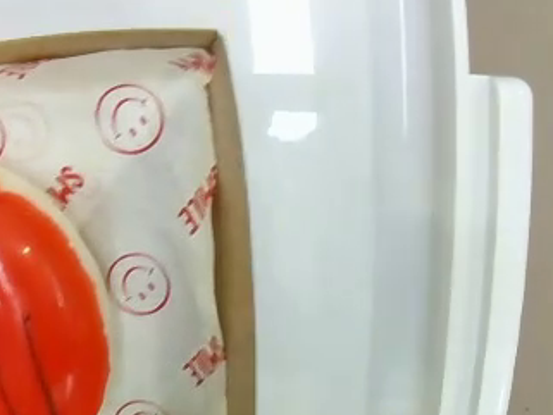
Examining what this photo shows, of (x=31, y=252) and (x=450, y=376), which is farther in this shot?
(x=450, y=376)

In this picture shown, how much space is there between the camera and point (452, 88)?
0.469 feet

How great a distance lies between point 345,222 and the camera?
158mm

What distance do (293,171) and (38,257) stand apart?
0.213 ft

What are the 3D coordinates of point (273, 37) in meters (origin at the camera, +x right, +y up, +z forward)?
(0.000, 0.042, 0.151)

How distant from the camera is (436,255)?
155 mm

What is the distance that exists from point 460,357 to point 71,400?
0.097 m

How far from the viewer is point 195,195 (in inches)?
6.08

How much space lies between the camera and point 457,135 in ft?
0.471

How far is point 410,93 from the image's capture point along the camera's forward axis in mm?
152

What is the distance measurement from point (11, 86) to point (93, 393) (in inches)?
3.16

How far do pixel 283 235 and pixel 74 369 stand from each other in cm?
6.1

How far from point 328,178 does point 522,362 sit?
8.7cm

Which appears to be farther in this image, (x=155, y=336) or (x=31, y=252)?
(x=155, y=336)

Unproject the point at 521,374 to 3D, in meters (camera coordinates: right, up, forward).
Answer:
(0.078, -0.050, 0.182)

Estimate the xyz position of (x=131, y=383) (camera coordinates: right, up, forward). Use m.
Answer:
(-0.039, -0.047, 0.161)

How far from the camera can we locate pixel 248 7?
15.0 centimetres

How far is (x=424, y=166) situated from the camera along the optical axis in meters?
0.155

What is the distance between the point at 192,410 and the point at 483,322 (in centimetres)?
8.1

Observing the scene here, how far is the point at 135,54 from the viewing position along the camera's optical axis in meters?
0.148
